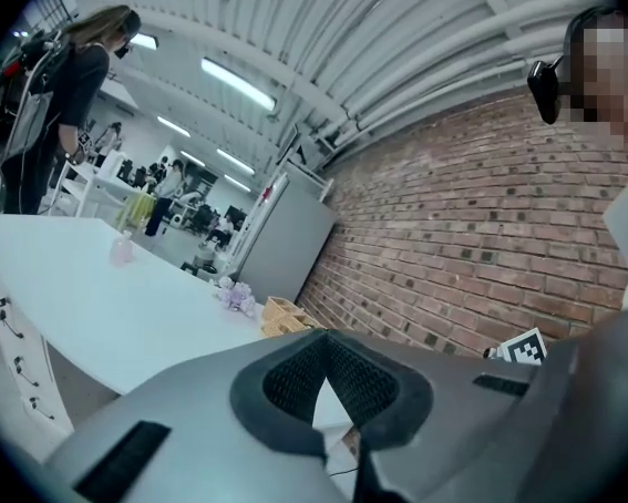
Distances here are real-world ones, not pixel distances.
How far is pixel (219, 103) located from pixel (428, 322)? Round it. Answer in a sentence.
Measured in 3D, the distance from pixel (219, 103) to pixel (428, 322) is 434 centimetres.

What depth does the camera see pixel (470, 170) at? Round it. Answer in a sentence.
From the lens, pixel (470, 170) is about 58 centimetres away.

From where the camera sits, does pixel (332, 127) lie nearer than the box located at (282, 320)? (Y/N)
N.

